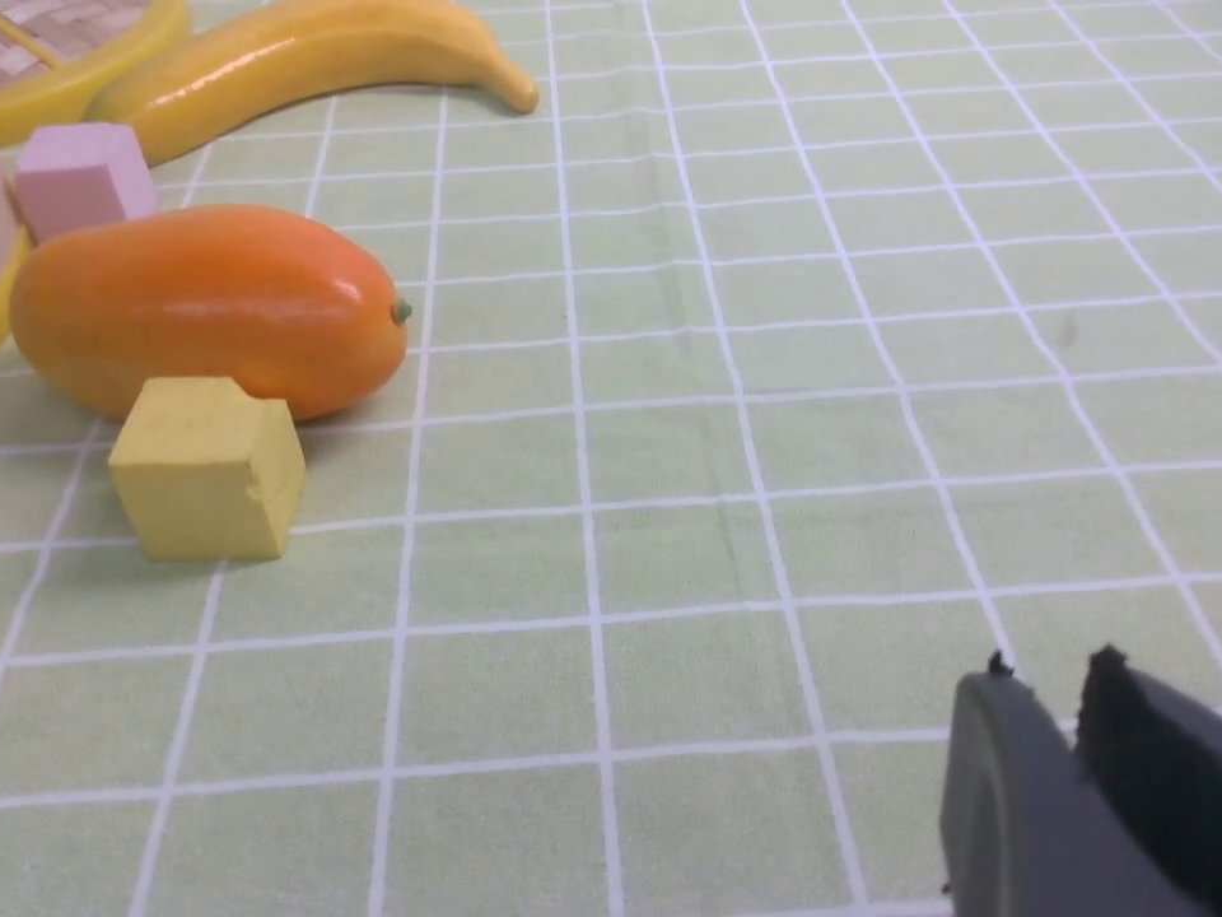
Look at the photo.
Q1. 1 inch wide hole, the yellow cube at pixel (208,469) pass or not
Answer yes or no.
A1. No

Q2. How far are the mango at pixel (208,306) and the yellow cube at pixel (208,469) from each other? No need to be exact.
A2. 2 inches

Q3. Depth of the pink cube at pixel (84,180) from the viewer? No need to be exact.
A3. 16 inches

